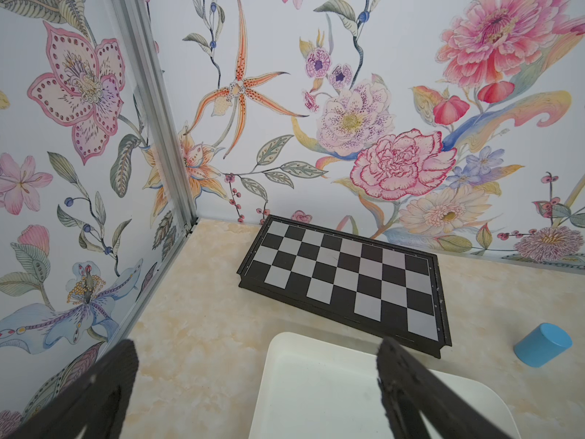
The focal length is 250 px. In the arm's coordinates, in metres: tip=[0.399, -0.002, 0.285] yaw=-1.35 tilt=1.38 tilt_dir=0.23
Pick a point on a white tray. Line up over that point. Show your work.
White tray: pixel (318, 400)
Where the gripper would land: below the picture
Error right in the picture: about 0.065 m
Error up in the picture: about 0.067 m
Picture right, in the arm's axes = (cos(yaw), sin(yaw)) = (cos(-1.35), sin(-1.35)) = (0.219, -0.976)
Picture up, in the arm's axes = (-sin(yaw), cos(yaw)) = (0.976, 0.219)
Move = error right * picture right + error up * picture up = 0.065 * (0.219, -0.976) + 0.067 * (0.976, 0.219) = (0.080, -0.049) m
New position = tip + move = (0.399, -0.002) + (0.080, -0.049) = (0.479, -0.051) m
Length of the move = sqrt(0.080^2 + (-0.049)^2) = 0.094 m
Lined up to begin with (within 0.02 m)? 0.094 >= 0.02, so no
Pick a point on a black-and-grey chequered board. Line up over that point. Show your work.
Black-and-grey chequered board: pixel (365, 282)
Where the gripper would land: below the picture
Error right in the picture: about 0.162 m
Error up in the picture: about 0.206 m
Picture right, in the arm's axes = (cos(yaw), sin(yaw)) = (cos(-1.35), sin(-1.35)) = (0.219, -0.976)
Picture up, in the arm's axes = (-sin(yaw), cos(yaw)) = (0.976, 0.219)
Move = error right * picture right + error up * picture up = 0.162 * (0.219, -0.976) + 0.206 * (0.976, 0.219) = (0.237, -0.113) m
New position = tip + move = (0.399, -0.002) + (0.237, -0.113) = (0.636, -0.115) m
Length of the move = sqrt(0.237^2 + (-0.113)^2) = 0.263 m
Lined up to begin with (within 0.02 m)? 0.263 >= 0.02, so no
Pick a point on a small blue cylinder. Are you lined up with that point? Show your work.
Small blue cylinder: pixel (547, 340)
Where the gripper would land: below the picture
Error right in the picture: about 0.349 m
Error up in the picture: about 0.107 m
Picture right, in the arm's axes = (cos(yaw), sin(yaw)) = (cos(-1.35), sin(-1.35)) = (0.219, -0.976)
Picture up, in the arm's axes = (-sin(yaw), cos(yaw)) = (0.976, 0.219)
Move = error right * picture right + error up * picture up = 0.349 * (0.219, -0.976) + 0.107 * (0.976, 0.219) = (0.181, -0.317) m
New position = tip + move = (0.399, -0.002) + (0.181, -0.317) = (0.580, -0.319) m
Length of the move = sqrt(0.181^2 + (-0.317)^2) = 0.365 m
Lined up (within 0.02 m)? 0.365 >= 0.02, so no
